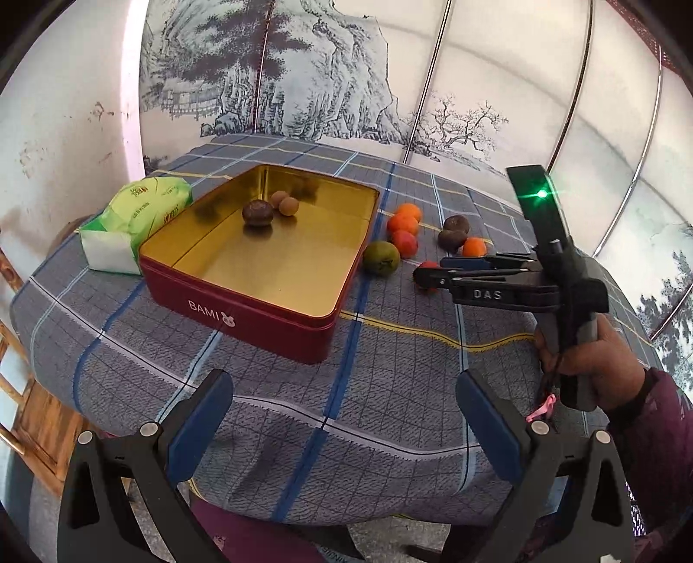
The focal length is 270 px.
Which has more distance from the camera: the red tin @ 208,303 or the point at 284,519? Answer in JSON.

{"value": "red tin @ 208,303"}

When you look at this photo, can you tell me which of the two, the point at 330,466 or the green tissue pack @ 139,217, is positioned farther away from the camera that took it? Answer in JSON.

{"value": "green tissue pack @ 139,217"}

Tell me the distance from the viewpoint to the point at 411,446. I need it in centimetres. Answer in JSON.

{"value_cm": 15.5}

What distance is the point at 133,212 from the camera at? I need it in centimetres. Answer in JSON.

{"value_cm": 19.1}

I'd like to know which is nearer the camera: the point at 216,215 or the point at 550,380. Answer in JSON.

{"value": "point at 550,380"}

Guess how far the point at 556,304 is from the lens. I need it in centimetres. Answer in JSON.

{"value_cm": 13.6}

